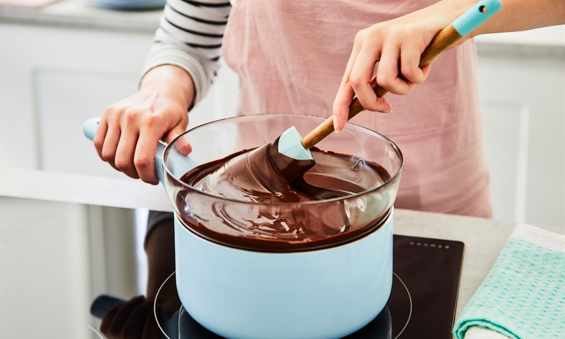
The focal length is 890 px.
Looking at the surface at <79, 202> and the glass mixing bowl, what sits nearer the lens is the glass mixing bowl.
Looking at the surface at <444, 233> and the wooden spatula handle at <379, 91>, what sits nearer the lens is the wooden spatula handle at <379, 91>.
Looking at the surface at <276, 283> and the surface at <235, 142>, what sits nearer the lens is the surface at <276, 283>.
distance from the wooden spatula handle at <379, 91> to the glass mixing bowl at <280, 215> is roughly 16 cm
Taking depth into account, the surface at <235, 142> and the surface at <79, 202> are 23 cm apart.
